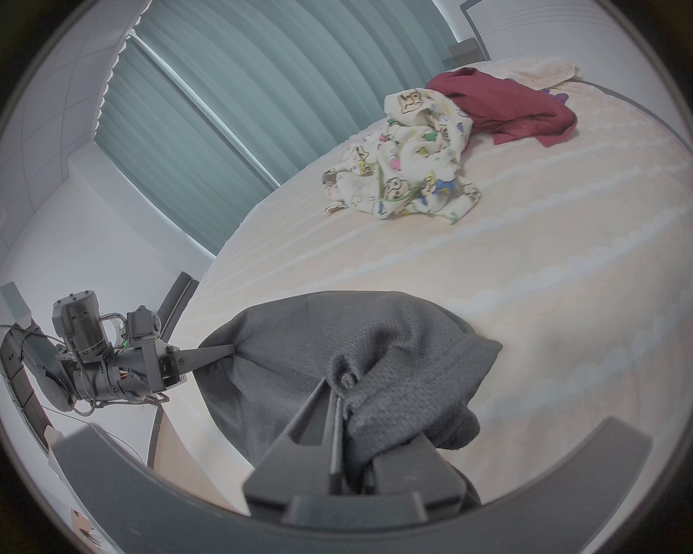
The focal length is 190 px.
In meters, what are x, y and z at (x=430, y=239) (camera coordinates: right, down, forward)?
(0.090, -0.040, 0.187)

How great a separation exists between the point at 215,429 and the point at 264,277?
0.982ft

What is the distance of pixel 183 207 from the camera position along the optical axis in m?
1.718

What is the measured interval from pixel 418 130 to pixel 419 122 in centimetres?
1.4

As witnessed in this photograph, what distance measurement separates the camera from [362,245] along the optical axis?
0.815 feet

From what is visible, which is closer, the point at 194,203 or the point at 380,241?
the point at 380,241

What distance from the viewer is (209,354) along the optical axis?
0.179m

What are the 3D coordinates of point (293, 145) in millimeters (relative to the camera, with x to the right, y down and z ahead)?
(-414, -1048, 1269)

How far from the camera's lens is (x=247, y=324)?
21.3 cm

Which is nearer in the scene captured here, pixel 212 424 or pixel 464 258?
pixel 464 258

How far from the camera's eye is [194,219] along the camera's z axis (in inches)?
73.28

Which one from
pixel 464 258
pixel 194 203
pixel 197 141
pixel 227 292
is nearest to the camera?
pixel 464 258

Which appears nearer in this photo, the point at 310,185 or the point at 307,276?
the point at 307,276

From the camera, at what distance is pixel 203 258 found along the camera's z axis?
2169mm

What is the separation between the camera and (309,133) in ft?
3.917

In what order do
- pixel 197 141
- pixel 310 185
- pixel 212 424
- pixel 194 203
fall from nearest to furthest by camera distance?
1. pixel 212 424
2. pixel 310 185
3. pixel 197 141
4. pixel 194 203

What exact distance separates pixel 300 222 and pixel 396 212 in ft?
0.949

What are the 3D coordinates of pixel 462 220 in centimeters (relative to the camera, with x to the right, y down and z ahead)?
(12.5, -6.2, 17.6)

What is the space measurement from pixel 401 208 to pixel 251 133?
5.414 feet

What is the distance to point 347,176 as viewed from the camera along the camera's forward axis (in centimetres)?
32.1

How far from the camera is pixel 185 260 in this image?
1.935 metres

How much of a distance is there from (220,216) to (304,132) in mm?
1352

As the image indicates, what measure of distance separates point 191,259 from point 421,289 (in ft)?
9.184
